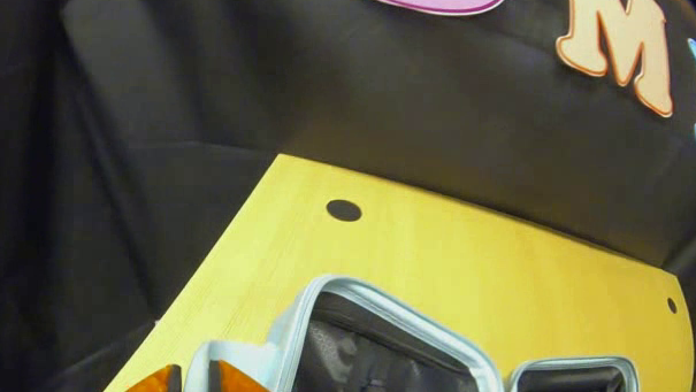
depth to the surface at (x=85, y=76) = 47.3 cm
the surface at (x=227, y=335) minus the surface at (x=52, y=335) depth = -17.3 cm
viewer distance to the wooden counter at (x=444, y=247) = 51.9 cm
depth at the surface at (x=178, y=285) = 76.4 cm
